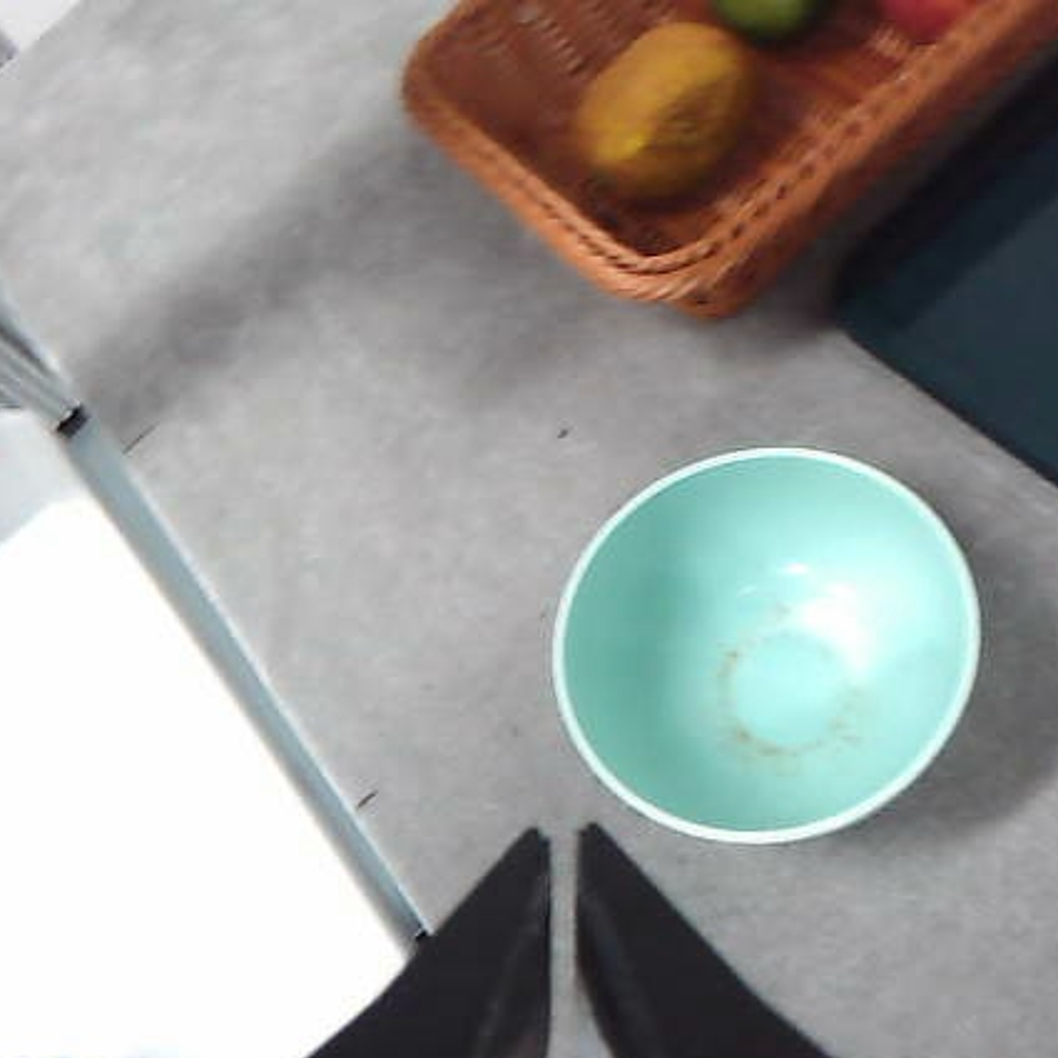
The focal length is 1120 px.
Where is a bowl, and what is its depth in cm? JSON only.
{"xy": [767, 638], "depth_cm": 37.4}
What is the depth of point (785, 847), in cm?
34.8
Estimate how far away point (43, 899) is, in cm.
43.2
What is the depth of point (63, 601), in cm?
49.2
